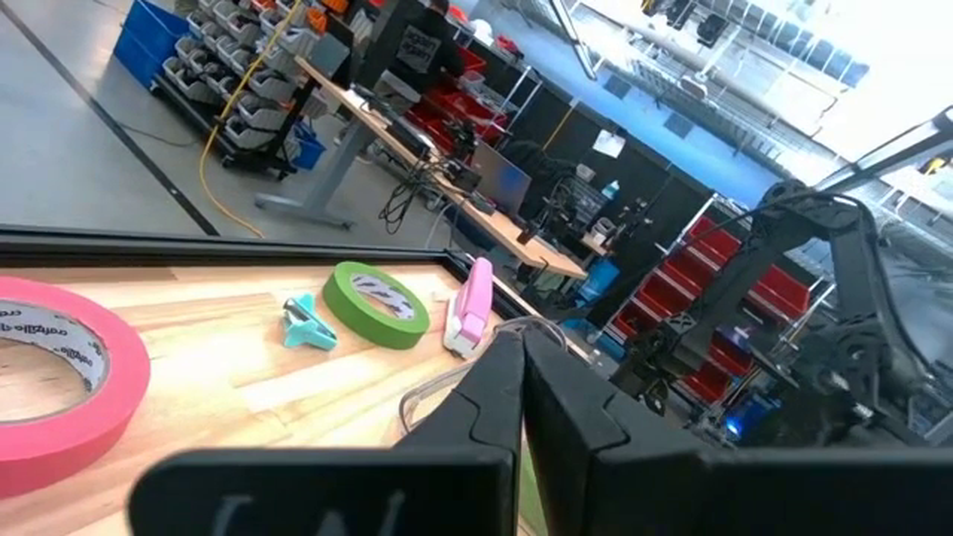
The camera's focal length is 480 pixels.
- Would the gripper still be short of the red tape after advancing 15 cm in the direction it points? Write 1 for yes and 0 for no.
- 0
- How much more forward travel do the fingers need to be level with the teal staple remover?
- about 27.0 cm
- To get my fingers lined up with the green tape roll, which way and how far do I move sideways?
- left by 10.8 cm
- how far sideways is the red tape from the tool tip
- left by 19.8 cm
